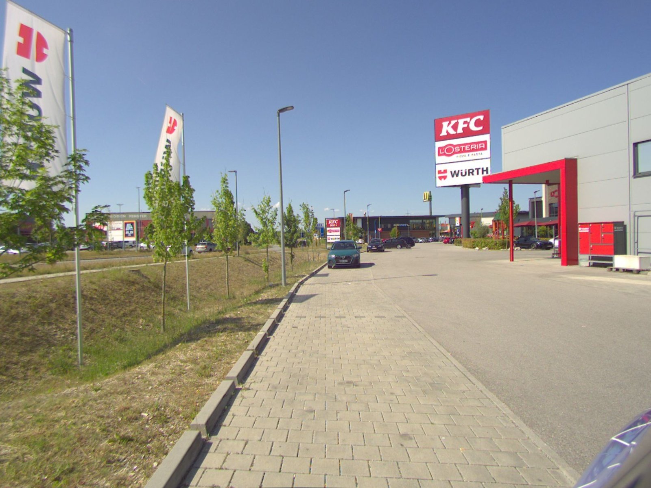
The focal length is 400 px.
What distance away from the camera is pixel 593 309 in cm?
806

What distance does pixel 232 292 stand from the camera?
878 inches

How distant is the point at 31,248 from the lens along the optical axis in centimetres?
632

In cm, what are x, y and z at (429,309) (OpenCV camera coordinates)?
(218, 133, 872)

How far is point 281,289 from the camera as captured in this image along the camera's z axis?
42.9 feet

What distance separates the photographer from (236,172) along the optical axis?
34017mm

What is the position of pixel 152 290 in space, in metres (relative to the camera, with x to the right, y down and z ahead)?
(-7.20, 1.86, 16.42)

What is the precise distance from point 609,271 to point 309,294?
10753 millimetres

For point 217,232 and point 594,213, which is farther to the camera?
point 217,232

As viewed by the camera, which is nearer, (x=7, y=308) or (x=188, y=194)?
(x=7, y=308)

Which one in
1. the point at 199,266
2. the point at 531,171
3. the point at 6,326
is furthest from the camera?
the point at 199,266

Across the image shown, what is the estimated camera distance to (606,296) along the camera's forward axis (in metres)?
9.42

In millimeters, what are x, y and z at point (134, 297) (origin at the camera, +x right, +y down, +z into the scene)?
(-7180, 1933, 14806)

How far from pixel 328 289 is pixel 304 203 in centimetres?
2908

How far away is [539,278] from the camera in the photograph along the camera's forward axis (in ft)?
42.9

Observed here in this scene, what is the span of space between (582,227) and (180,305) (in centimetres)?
1675

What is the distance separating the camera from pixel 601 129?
16534 millimetres

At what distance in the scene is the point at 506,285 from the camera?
1186 centimetres

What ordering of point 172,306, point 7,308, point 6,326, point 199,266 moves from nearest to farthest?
point 6,326, point 7,308, point 172,306, point 199,266

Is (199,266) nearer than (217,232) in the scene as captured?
No

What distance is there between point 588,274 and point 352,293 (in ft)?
26.4

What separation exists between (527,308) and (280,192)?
8.42 metres

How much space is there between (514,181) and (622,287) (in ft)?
37.8
